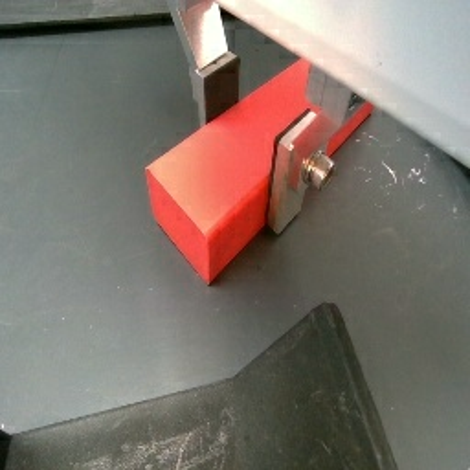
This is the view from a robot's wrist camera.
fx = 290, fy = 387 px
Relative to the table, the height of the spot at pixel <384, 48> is 7.9 cm.
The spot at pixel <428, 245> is 0.0 cm above the table.
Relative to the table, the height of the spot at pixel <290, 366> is 2.6 cm.
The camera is 10.6 cm above the table.
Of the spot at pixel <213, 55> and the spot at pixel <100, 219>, the spot at pixel <213, 55> is higher.
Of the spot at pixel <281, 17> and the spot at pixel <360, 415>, the spot at pixel <360, 415> is lower.
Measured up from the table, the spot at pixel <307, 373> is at 2.9 cm.
